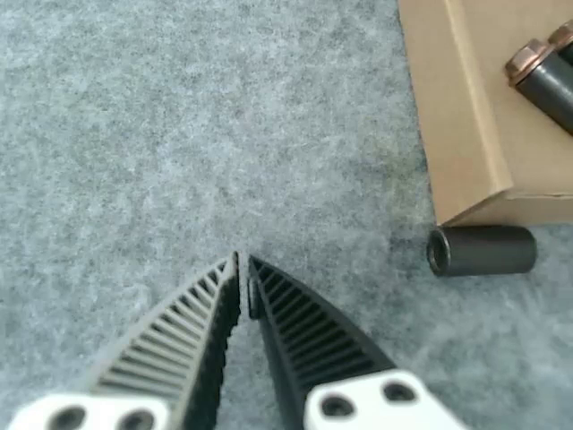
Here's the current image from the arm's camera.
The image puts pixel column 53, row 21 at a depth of 0.16 m.
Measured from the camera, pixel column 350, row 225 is 0.15 m away.
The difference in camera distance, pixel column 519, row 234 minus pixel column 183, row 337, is 0.04 m.
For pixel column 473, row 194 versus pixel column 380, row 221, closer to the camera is pixel column 473, row 194.
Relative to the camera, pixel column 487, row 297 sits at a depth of 0.14 m.
